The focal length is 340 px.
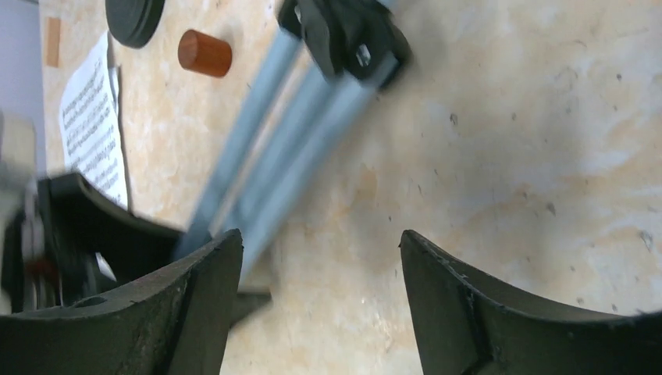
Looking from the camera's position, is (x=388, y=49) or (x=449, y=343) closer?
(x=449, y=343)

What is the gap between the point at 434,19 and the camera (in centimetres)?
16.5

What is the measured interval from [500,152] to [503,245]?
41mm

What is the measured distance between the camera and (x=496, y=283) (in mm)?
90

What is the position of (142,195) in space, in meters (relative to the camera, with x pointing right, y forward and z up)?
(-0.205, 0.364, -0.006)

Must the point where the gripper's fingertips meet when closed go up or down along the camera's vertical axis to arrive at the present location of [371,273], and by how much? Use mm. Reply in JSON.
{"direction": "down", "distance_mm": 26}

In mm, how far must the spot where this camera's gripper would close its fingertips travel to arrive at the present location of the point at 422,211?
55

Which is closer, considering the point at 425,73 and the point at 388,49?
the point at 388,49

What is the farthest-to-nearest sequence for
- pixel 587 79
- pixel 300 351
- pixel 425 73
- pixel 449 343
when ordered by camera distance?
pixel 300 351, pixel 425 73, pixel 587 79, pixel 449 343

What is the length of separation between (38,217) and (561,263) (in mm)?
222

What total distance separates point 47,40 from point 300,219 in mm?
639

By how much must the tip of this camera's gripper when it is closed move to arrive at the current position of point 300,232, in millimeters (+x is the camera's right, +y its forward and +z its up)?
(-16, 72, -7)

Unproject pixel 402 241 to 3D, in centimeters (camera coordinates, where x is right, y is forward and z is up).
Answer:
(3.2, 15.4, -2.3)

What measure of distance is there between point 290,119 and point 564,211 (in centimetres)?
12.9

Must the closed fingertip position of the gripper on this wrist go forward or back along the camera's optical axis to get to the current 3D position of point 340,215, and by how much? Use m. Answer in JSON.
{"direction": "forward", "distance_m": 0.053}

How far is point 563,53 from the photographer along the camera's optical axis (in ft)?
0.436

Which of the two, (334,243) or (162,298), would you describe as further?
(334,243)

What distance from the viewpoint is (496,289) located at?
0.278 ft

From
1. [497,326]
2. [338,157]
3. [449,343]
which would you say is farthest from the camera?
[338,157]

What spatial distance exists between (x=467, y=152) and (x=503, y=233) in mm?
39

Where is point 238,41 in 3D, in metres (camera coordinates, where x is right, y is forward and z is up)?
(-0.072, 0.260, 0.115)

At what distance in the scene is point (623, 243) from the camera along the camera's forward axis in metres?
0.122

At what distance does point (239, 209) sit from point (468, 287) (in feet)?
0.445

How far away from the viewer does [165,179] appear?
13.05 inches

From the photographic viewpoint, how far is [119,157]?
0.396m

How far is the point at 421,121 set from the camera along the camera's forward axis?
0.557 feet

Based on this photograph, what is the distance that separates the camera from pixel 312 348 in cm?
21.6
